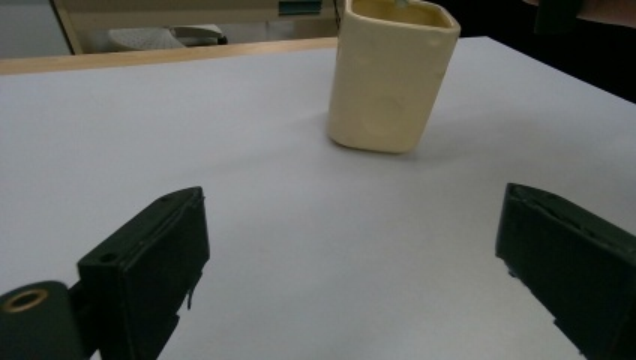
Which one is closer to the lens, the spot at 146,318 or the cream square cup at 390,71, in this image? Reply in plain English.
the spot at 146,318
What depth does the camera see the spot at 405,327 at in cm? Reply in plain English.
Roughly 17.6 cm from the viewpoint.
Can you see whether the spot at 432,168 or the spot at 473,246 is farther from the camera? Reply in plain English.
My answer is the spot at 432,168.
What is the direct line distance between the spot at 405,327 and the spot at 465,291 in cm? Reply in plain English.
My estimate is 4.8 cm.
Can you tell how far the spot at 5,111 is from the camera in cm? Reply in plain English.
It's 27.8 cm away.
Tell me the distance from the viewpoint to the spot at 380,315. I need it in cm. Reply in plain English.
Around 18.0 cm.
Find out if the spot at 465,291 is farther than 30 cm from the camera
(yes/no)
no
